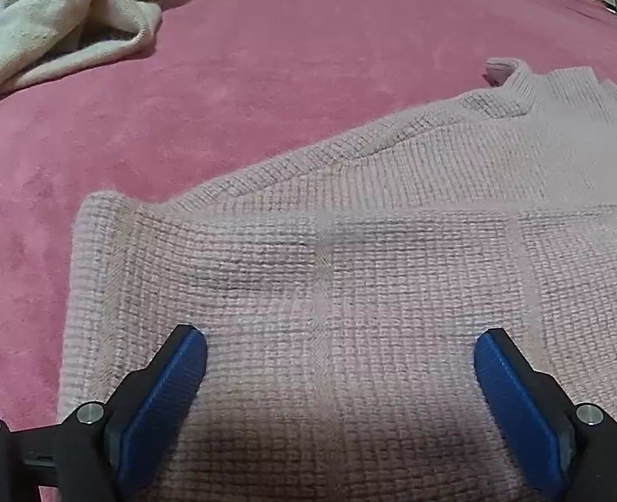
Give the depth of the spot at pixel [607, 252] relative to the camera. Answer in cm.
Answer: 13.2 centimeters.
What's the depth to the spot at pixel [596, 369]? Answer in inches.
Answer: 4.1 inches.
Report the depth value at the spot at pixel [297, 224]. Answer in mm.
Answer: 140 millimeters.
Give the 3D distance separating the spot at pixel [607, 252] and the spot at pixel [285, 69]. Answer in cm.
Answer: 22.7 centimeters.
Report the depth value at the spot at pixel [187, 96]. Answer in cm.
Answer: 22.5 centimeters.
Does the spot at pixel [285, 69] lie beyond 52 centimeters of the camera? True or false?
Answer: False.
